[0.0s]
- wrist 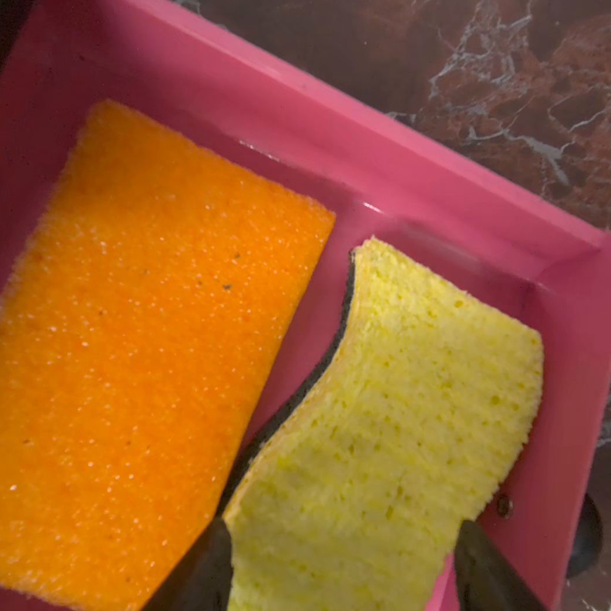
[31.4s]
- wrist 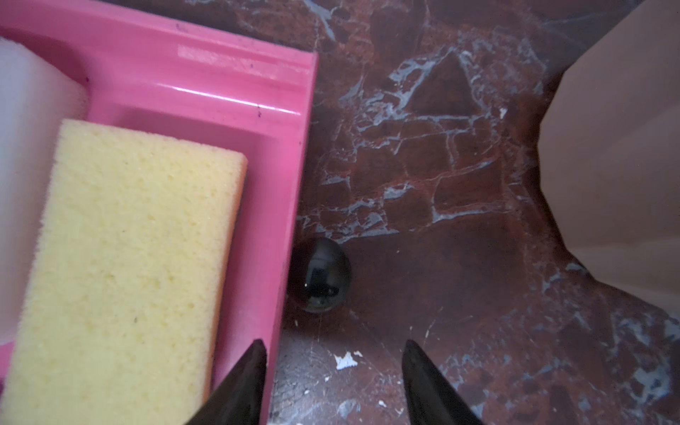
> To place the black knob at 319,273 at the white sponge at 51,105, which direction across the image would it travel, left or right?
left
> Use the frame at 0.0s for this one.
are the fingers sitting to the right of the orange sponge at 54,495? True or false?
true
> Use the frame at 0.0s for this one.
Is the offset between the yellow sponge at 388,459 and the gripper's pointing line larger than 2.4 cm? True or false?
false
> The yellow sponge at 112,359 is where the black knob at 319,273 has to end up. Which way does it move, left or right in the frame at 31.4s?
left
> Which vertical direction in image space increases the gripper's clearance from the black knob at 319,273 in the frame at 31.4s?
down
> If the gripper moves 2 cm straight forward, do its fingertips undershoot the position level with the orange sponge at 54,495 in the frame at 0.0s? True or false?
false
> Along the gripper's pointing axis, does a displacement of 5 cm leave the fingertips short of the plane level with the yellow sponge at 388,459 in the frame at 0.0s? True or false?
false
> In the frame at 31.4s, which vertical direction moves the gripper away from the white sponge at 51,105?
down
